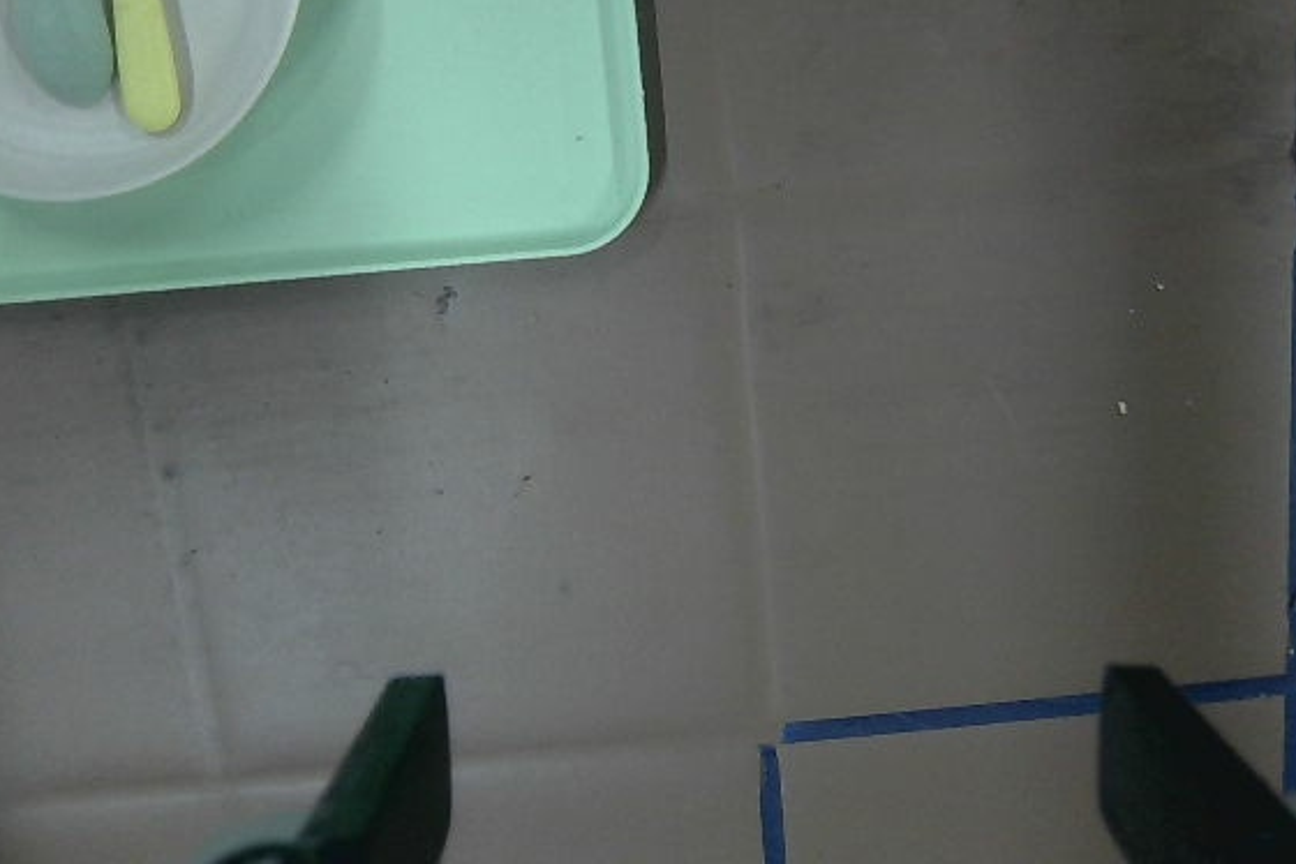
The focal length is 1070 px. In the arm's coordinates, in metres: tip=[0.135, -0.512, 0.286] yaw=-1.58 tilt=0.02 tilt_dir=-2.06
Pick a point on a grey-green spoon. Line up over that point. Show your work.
Grey-green spoon: pixel (61, 21)
Going straight down, the gripper lands at: (710, 373)
Gap right in the image ≈ -0.247 m
Gap up in the image ≈ 0.147 m
Image right, in the arm's axes = (cos(yaw), sin(yaw)) = (cos(-1.58), sin(-1.58)) = (-0.009, -1.000)
Image up, in the arm's axes = (-sin(yaw), cos(yaw)) = (1.000, -0.009)
Move = gap right * image right + gap up * image up = -0.247 * (-0.009, -1.000) + 0.147 * (1.000, -0.009) = (0.149, 0.246) m
Goal = tip + move = (0.135, -0.512) + (0.149, 0.246) = (0.284, -0.266) m
Distance to move = sqrt(0.149^2 + 0.246^2) = 0.288 m
Lined up already (within 0.02 m)? 0.288 >= 0.02, so no
